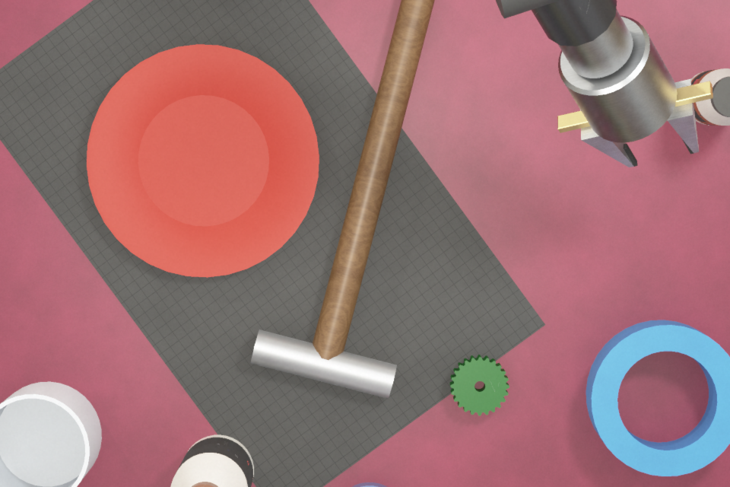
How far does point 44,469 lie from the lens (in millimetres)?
1998

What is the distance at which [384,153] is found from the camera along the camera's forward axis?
77.34 inches

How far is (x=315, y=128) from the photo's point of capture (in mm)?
1988

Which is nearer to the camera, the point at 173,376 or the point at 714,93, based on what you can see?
the point at 714,93

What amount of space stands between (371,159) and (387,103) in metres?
0.045

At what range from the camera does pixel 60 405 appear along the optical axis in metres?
1.909

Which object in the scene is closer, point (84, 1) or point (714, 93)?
point (714, 93)

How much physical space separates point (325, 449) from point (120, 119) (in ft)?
0.990

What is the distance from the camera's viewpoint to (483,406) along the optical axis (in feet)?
6.490

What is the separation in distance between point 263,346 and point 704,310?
344 millimetres

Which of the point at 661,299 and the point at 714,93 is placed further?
the point at 661,299

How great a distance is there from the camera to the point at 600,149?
1776mm

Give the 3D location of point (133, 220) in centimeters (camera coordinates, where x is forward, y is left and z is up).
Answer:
(198.0, 17.9, 1.8)

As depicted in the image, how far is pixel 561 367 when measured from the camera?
1.998 metres

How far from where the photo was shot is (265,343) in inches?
77.60

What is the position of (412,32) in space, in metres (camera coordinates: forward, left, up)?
(1.959, -0.036, 0.161)

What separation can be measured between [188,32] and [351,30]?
127 millimetres
